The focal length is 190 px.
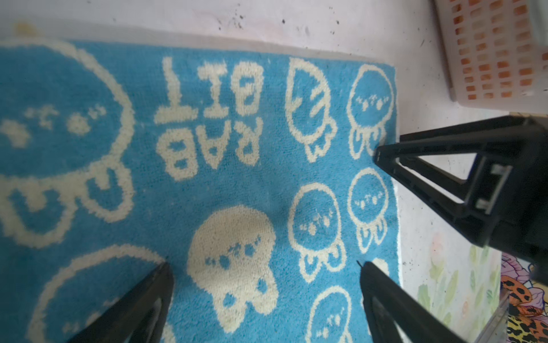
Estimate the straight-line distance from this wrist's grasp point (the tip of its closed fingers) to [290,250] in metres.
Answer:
0.041

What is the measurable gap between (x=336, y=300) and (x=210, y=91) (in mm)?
171

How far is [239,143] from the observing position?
0.111m

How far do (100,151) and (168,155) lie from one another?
26mm

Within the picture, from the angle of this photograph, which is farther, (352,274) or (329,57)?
(352,274)

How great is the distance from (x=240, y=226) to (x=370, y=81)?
0.153m

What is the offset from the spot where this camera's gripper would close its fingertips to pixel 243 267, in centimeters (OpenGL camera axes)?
(-1.4, -0.6, -2.1)

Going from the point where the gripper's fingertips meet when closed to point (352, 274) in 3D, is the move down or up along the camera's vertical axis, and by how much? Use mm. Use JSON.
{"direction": "down", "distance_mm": 35}

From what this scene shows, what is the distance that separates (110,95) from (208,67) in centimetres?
4.6

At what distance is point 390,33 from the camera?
0.178 m

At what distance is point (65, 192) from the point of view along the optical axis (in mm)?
78

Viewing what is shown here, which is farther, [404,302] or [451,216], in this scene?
[451,216]

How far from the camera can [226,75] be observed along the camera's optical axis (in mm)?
106

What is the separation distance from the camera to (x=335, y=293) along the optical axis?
154 millimetres

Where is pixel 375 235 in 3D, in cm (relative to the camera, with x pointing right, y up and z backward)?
(9.9, -6.0, -17.5)

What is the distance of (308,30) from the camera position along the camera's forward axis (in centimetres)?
13.2

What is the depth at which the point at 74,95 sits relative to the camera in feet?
0.253

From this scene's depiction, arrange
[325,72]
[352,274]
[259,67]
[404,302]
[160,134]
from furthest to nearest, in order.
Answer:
1. [352,274]
2. [325,72]
3. [259,67]
4. [160,134]
5. [404,302]

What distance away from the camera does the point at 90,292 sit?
0.270ft

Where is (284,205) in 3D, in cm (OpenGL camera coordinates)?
(1.2, -2.5, -12.8)

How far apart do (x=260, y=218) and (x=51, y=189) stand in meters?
0.094

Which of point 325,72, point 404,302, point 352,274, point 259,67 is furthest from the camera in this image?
point 352,274

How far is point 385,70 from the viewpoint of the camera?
17.5 centimetres

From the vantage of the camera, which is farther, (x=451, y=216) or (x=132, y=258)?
(x=451, y=216)

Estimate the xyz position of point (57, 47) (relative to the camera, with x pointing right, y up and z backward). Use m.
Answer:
(-0.083, 0.043, -0.075)

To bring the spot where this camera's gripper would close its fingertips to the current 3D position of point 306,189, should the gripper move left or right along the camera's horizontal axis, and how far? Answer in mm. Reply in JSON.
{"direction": "right", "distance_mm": 28}

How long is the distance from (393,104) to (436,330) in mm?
175
